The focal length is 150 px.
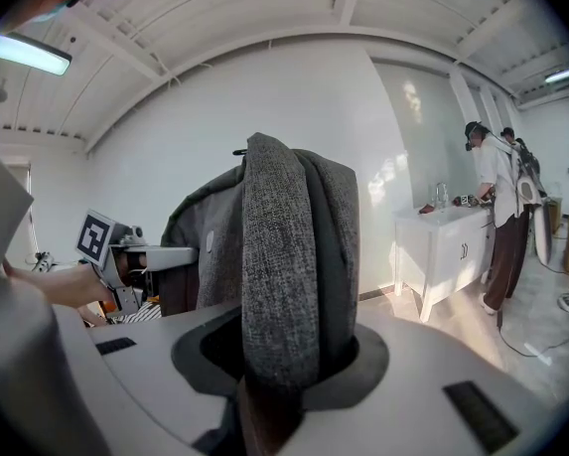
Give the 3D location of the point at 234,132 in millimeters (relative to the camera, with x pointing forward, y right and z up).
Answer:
(1119, -426, 820)

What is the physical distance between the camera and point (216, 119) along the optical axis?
1103 millimetres

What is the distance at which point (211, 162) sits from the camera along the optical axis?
46.39 inches

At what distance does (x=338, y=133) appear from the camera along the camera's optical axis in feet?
3.51

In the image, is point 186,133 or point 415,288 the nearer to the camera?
point 415,288

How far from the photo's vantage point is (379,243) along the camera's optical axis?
121.0cm

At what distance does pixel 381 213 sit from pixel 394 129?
772 mm

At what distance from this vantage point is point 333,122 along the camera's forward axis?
1054 millimetres

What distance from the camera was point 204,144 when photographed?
1.15 meters

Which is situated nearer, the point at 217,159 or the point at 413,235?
the point at 413,235

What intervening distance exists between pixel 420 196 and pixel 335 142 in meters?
0.95

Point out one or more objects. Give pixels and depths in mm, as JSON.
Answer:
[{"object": "backpack", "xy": [280, 265], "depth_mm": 64}]

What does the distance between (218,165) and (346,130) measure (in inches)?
44.12

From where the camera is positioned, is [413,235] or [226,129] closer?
[413,235]

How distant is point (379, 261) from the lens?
1240 millimetres

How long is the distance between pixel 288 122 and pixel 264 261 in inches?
52.93

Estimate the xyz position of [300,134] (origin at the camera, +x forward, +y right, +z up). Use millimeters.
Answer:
(1093, 132, 757)

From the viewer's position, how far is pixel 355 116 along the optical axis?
1.03m
